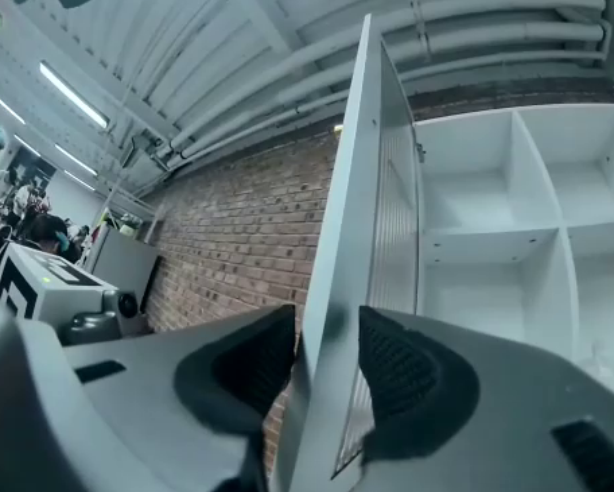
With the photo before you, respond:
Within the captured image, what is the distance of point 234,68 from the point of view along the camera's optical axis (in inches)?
47.32

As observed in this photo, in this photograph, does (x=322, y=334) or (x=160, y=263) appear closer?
(x=322, y=334)

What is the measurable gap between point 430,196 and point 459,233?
0.335 meters

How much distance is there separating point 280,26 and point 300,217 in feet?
3.737

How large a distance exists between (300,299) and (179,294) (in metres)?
1.025

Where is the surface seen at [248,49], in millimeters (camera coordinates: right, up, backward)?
(-466, 1381, -1035)

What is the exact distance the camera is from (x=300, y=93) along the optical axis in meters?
0.974

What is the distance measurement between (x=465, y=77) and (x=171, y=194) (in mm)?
3083

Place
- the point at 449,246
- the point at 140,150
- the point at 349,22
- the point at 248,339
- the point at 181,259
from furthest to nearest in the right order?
1. the point at 140,150
2. the point at 181,259
3. the point at 349,22
4. the point at 449,246
5. the point at 248,339

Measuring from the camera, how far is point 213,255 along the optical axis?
4.109ft

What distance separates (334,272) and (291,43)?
142.3 centimetres

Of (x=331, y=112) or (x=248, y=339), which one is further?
(x=331, y=112)

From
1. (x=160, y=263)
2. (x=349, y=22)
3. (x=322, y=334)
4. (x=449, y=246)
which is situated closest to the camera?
(x=322, y=334)

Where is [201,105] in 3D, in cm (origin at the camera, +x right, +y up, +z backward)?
(-111.3, 136.4, -165.0)

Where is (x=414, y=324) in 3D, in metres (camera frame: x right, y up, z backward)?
(0.043, -0.033, -0.076)

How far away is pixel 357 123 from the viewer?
0.121 metres

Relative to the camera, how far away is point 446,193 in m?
0.541

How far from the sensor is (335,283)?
107 millimetres

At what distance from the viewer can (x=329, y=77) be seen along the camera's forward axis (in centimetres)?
84.2

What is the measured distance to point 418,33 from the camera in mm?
533

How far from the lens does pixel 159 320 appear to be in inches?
55.39

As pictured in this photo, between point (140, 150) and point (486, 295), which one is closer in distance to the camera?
point (486, 295)

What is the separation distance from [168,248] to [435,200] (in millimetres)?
2056
